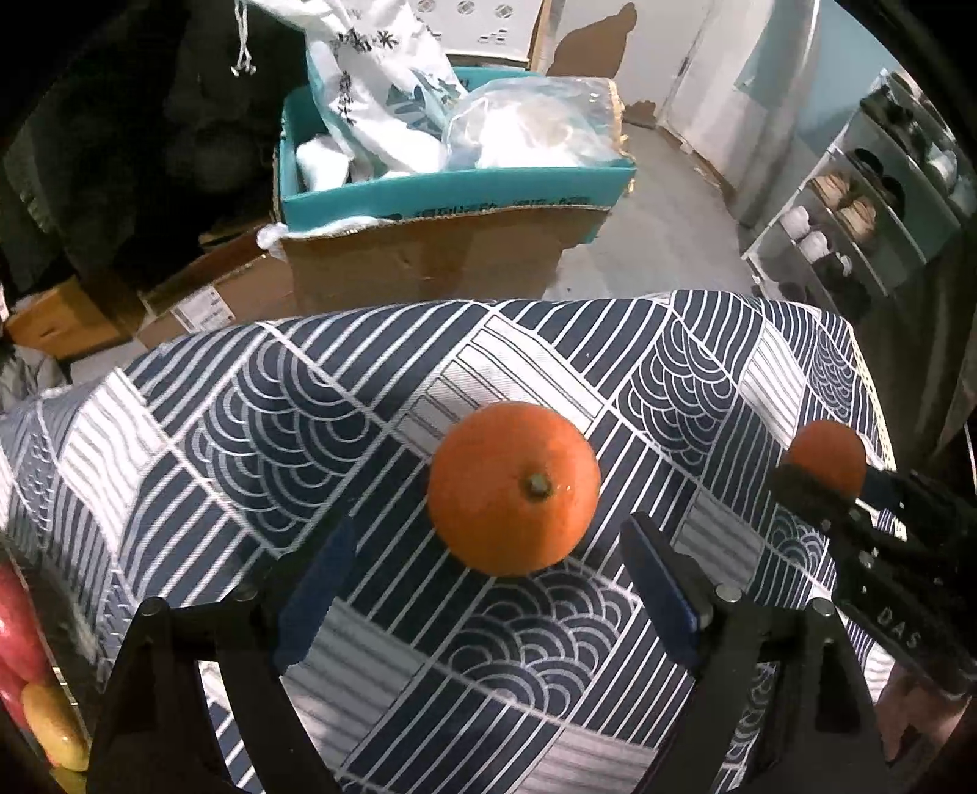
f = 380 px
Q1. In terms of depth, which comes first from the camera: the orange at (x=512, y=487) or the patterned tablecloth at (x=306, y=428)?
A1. orange

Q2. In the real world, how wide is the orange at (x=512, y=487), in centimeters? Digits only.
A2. 5.8

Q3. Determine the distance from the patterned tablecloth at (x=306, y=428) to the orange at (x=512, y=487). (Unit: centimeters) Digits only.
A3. 9.3

